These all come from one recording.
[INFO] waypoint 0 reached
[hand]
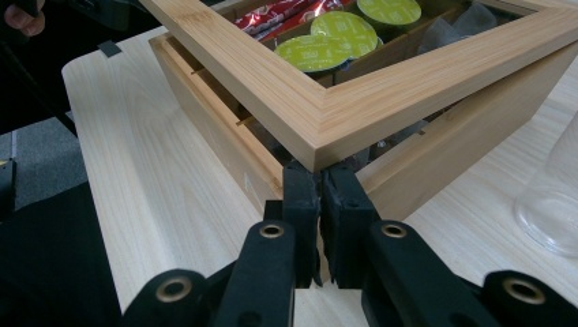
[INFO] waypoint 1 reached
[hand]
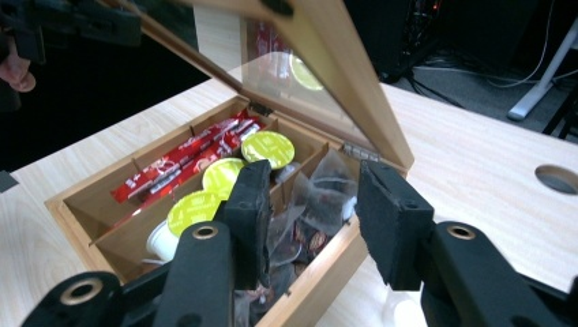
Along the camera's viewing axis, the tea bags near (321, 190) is 25.0 centimeters out.
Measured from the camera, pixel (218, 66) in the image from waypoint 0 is 13.7 centimeters away.
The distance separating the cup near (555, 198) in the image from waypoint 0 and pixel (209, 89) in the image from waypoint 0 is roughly 21.3 centimeters.
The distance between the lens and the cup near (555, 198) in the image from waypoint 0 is 16.2 centimeters.
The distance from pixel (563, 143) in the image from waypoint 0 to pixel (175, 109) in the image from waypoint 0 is 30.4 centimeters.
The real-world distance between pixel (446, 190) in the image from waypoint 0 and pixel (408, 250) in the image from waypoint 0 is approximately 17.4 centimeters.
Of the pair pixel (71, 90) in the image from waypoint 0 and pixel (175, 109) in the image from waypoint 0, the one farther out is pixel (71, 90) in the image from waypoint 0.
